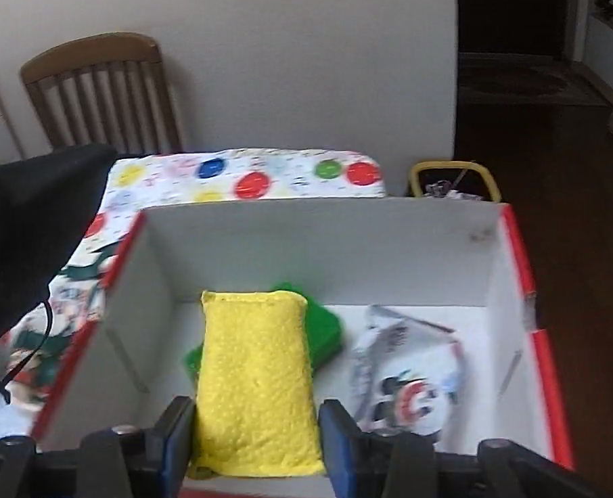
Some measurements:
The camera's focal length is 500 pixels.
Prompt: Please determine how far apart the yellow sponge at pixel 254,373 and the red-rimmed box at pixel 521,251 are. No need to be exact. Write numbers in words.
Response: Two hundred twenty-six millimetres

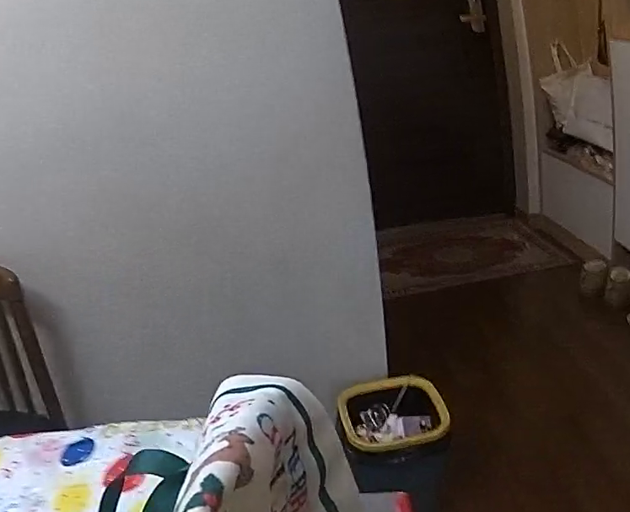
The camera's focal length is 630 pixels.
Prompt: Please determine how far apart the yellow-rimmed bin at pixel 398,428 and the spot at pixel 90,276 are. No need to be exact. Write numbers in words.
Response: Seven hundred forty-one millimetres

